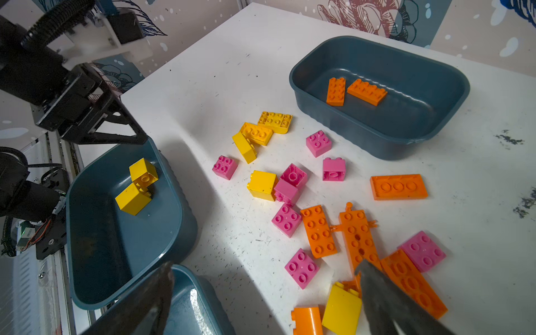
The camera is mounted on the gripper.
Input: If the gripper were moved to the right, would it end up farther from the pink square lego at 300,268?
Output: No
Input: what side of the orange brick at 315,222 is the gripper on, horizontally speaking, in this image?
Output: Left
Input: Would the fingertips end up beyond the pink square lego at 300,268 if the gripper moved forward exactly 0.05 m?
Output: No
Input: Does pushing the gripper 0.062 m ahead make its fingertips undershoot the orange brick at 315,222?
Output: Yes
